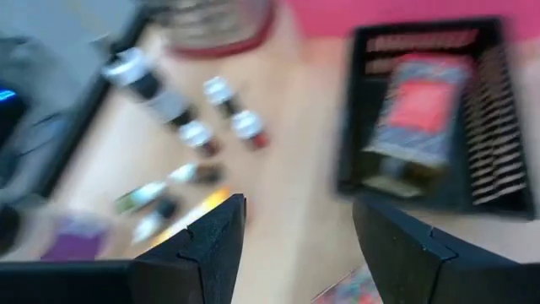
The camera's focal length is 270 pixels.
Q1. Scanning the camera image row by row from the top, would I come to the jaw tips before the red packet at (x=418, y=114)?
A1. No

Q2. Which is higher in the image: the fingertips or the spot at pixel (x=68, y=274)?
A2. The fingertips

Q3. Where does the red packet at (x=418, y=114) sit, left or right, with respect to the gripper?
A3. Right

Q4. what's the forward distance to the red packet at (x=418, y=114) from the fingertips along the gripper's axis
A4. 7.0 centimeters

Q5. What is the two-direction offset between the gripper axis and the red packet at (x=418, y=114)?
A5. Right: 8.0 centimeters; up: 2.2 centimeters

